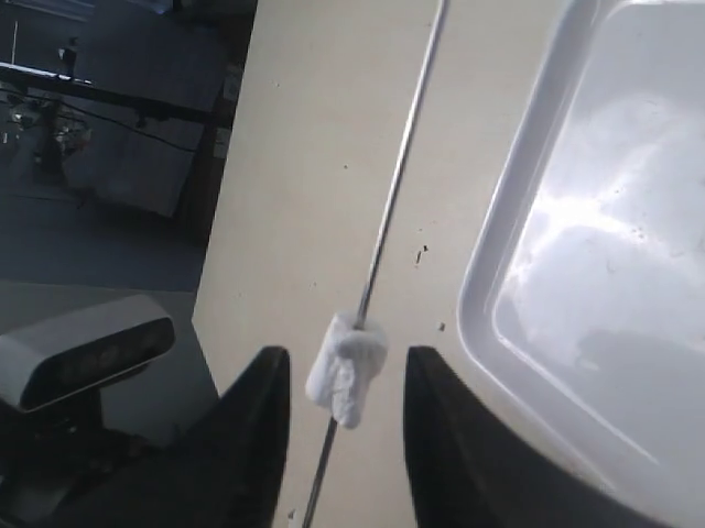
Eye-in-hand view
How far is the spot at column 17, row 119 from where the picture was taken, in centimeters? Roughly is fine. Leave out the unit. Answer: 245
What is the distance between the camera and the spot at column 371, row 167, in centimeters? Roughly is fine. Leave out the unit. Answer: 40
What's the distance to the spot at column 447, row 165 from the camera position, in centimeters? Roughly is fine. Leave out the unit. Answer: 32
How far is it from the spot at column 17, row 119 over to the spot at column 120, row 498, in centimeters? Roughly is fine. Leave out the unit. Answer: 285
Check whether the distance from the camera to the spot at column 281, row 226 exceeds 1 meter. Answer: No.
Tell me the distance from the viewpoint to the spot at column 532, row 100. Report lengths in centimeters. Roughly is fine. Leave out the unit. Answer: 25
